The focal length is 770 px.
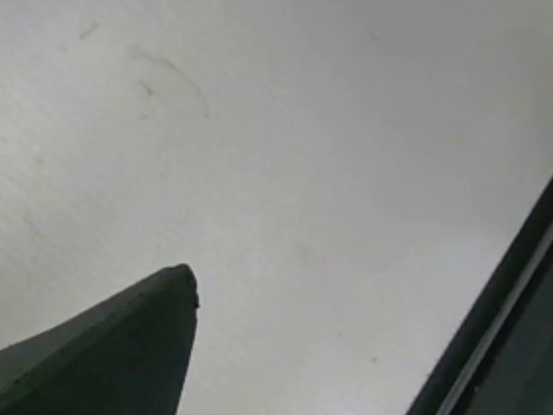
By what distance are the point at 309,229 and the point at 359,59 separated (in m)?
0.100

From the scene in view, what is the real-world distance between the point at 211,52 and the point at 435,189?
0.163 metres

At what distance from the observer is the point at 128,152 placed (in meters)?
0.358

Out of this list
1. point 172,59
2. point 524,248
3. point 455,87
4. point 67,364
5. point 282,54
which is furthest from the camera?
point 524,248

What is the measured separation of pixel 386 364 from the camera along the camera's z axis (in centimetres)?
43.7

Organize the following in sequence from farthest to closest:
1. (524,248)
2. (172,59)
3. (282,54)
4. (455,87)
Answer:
(524,248) > (455,87) > (282,54) > (172,59)

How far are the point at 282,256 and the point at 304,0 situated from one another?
0.135 m

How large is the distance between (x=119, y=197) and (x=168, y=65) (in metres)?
0.065

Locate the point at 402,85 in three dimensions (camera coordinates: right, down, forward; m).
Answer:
(0.074, -0.072, 0.448)

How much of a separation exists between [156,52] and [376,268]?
167mm

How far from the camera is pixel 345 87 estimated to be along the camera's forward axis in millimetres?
425

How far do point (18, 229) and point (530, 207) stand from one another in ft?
1.072

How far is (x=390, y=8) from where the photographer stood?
444 millimetres

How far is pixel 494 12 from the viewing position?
0.493m

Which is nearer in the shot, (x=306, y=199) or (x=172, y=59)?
(x=172, y=59)

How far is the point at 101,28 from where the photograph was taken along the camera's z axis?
0.353 m

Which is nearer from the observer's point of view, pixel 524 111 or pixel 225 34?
pixel 225 34

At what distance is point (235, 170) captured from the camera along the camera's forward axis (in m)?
0.387

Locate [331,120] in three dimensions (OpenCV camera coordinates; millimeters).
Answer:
(30, -47, 419)

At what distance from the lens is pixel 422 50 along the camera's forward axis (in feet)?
1.500

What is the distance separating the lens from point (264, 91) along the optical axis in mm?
397

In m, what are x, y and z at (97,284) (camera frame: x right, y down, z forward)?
(-0.075, 0.033, 0.350)

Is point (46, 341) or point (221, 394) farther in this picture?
point (221, 394)
